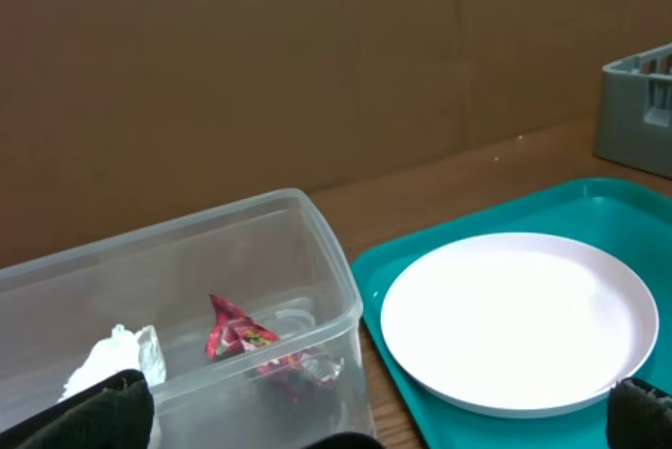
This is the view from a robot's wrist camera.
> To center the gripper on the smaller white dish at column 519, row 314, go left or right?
right
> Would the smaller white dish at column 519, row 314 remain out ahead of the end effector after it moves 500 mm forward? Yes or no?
no
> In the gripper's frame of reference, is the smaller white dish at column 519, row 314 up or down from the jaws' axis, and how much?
down by 138 mm
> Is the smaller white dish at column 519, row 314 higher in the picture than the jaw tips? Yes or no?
yes
